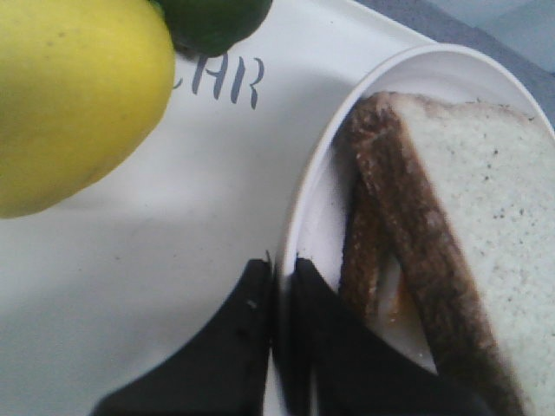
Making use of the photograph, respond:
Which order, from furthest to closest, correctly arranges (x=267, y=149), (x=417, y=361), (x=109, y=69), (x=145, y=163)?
(x=267, y=149) → (x=145, y=163) → (x=417, y=361) → (x=109, y=69)

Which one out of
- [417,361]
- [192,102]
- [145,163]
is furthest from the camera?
[192,102]

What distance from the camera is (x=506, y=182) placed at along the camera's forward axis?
15.5 centimetres

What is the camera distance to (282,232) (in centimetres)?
12.1

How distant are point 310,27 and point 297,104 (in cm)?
5.8

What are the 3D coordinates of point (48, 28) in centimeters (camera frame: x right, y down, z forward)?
(-6.0, -4.2, 11.1)

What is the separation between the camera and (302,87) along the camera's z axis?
0.256 meters

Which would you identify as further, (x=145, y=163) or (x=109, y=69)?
(x=145, y=163)

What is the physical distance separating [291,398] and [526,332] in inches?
2.99

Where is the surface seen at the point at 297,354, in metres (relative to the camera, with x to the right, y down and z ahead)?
(0.005, 0.039, 0.100)

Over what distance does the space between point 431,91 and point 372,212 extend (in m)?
0.071

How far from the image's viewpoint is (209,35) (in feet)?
0.579

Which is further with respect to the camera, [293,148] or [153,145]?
[293,148]

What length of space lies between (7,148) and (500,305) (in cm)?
14.6

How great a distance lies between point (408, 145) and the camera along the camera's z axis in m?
0.135

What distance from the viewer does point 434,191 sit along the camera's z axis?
131 mm

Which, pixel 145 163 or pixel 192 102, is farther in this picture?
pixel 192 102

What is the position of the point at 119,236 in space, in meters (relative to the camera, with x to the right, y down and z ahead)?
(-0.063, 0.019, 0.171)

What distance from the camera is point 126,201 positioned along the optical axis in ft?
0.575

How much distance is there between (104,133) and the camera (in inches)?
4.94

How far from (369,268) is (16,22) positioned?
0.416 ft

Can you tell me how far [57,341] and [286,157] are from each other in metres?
0.138

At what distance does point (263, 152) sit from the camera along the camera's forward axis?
22.6 cm
